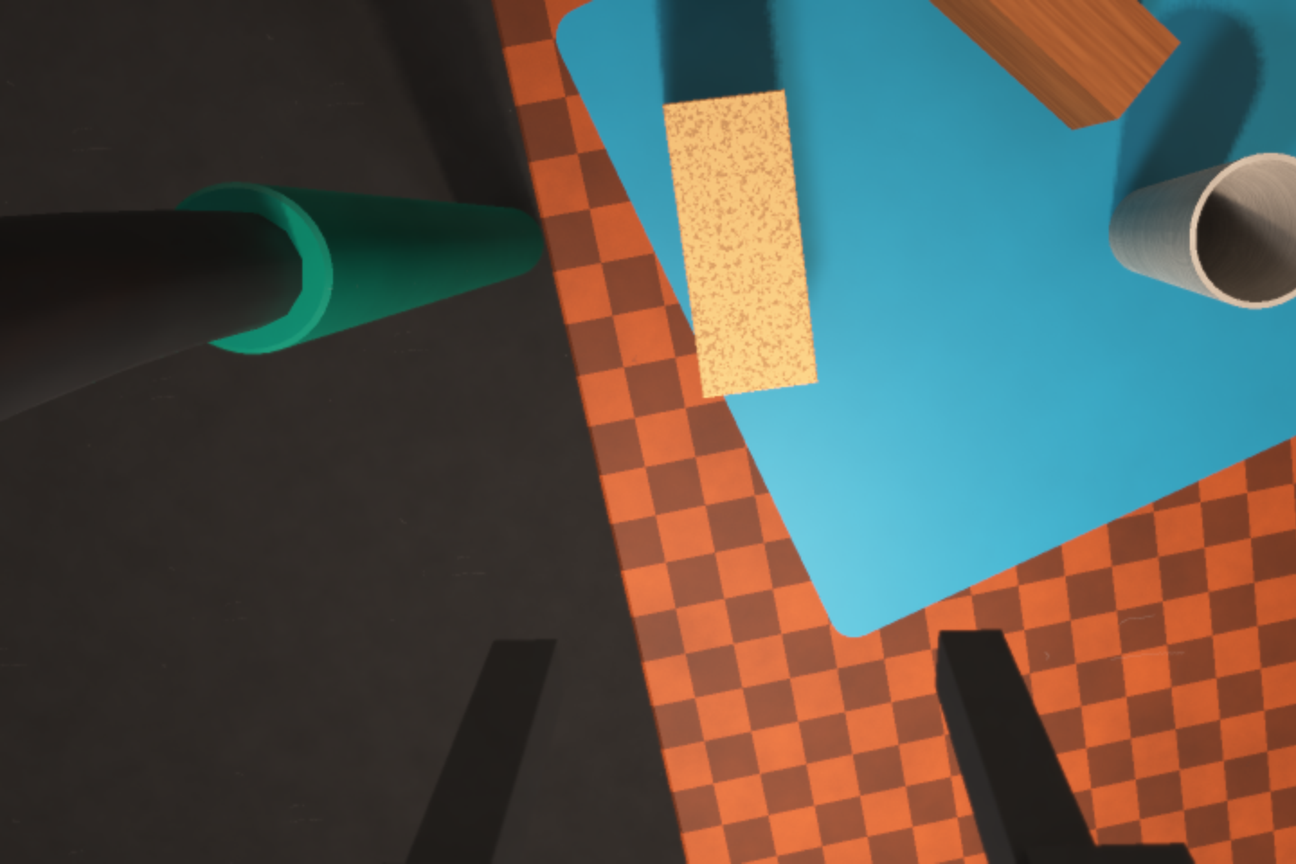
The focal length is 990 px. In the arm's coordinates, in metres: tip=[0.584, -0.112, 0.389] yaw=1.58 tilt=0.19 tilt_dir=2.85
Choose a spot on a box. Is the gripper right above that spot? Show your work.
Box: at (742, 242)
Going straight down, the gripper lands at: (704, 368)
Error right in the picture ~ 0.018 m
Error up in the picture ~ 0.073 m
Picture right, in the arm's axes = (cos(yaw), sin(yaw)) = (cos(1.58), sin(1.58)) = (-0.009, 1.000)
Picture up, in the arm's axes = (-sin(yaw), cos(yaw)) = (-1.000, -0.009)
Move = error right * picture right + error up * picture up = 0.018 * (-0.009, 1.000) + 0.073 * (-1.000, -0.009) = (-0.073, 0.017) m
New position = tip + move = (0.584, -0.112) + (-0.073, 0.017) = (0.511, -0.095) m
Length of the move = sqrt((-0.073)**2 + 0.017**2) = 0.075 m
Lined up (within 0.02 m)? 0.075 >= 0.02, so no
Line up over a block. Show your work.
Block: at (1070, 51)
Going straight down, the gripper lands at: (704, 368)
Error right in the picture ~ 0.185 m
Error up in the picture ~ 0.162 m
Picture right, in the arm's axes = (cos(yaw), sin(yaw)) = (cos(1.58), sin(1.58)) = (-0.009, 1.000)
Picture up, in the arm's axes = (-sin(yaw), cos(yaw)) = (-1.000, -0.009)
Move = error right * picture right + error up * picture up = 0.185 * (-0.009, 1.000) + 0.162 * (-1.000, -0.009) = (-0.164, 0.184) m
New position = tip + move = (0.584, -0.112) + (-0.164, 0.184) = (0.420, 0.072) m
Length of the move = sqrt((-0.164)**2 + 0.184**2) = 0.246 m
Lined up already (within 0.02 m)? 0.246 >= 0.02, so no
